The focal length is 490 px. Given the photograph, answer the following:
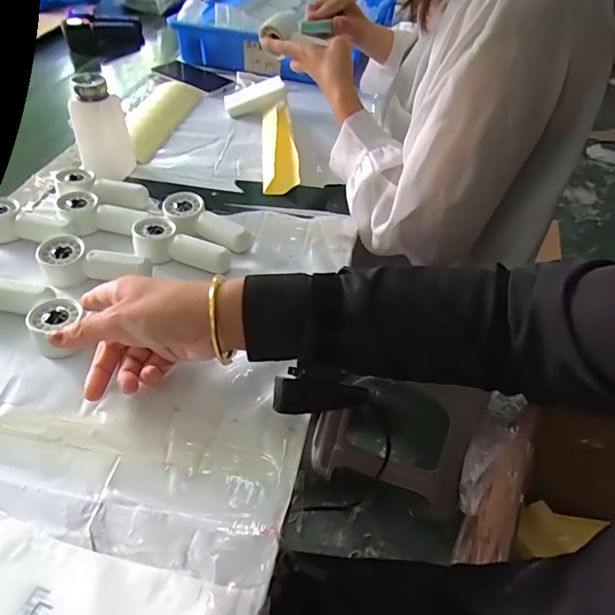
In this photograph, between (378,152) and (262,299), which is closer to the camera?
(262,299)

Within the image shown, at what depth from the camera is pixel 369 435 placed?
1202mm

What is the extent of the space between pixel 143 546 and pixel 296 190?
1.550 feet

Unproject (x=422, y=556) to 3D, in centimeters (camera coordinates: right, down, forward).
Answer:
(24.1, 52.3, 102.1)

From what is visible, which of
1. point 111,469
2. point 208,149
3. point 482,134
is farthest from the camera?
point 208,149

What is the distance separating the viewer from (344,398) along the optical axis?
1.248 ft

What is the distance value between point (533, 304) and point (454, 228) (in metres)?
0.273

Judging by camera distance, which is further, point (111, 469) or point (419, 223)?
point (419, 223)

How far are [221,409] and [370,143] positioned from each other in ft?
1.164

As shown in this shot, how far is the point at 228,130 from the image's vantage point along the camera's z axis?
0.790 meters

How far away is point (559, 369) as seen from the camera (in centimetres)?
29.9

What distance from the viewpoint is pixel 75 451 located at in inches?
14.86

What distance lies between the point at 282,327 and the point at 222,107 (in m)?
0.619

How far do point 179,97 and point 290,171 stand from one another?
13.05 inches

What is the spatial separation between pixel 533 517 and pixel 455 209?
0.664 metres

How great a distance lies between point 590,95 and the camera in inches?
18.33

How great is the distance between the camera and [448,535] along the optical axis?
103.4 centimetres

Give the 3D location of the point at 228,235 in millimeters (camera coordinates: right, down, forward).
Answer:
(-90, -82, 558)

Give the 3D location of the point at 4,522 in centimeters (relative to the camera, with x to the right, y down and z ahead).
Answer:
(-20.7, 14.7, 33.2)

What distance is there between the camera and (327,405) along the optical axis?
37.9 centimetres

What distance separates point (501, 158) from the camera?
1.635ft

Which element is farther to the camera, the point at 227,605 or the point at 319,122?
the point at 319,122

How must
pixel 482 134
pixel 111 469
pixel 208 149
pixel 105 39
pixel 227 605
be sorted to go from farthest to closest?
pixel 105 39 → pixel 208 149 → pixel 482 134 → pixel 111 469 → pixel 227 605
